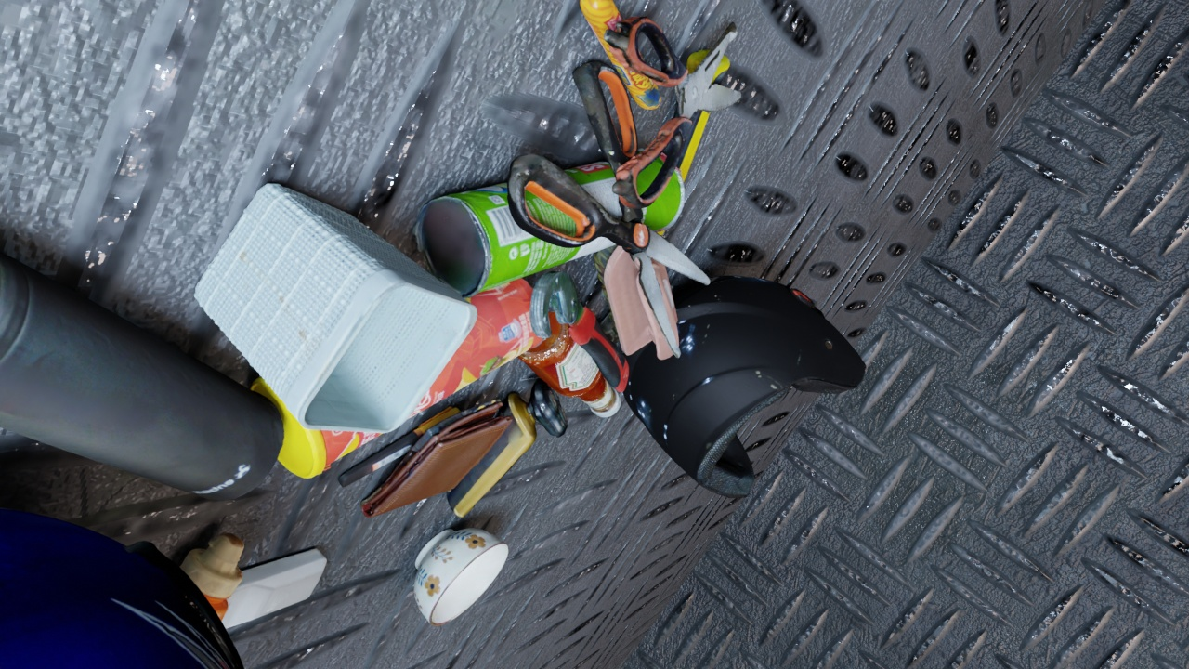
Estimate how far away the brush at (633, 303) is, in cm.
77.8
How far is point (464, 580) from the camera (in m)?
0.897
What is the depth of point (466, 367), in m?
0.569
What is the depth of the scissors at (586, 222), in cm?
61.8
